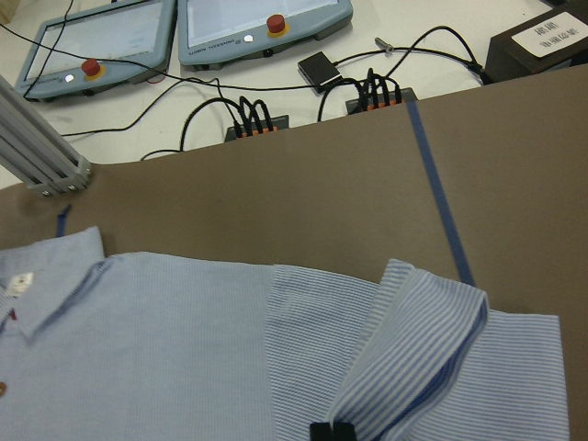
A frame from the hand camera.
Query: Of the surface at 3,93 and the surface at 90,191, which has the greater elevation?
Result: The surface at 3,93 is higher.
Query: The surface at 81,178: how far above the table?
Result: It's 0.019 m up.
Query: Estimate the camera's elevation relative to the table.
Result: It's 0.347 m up.
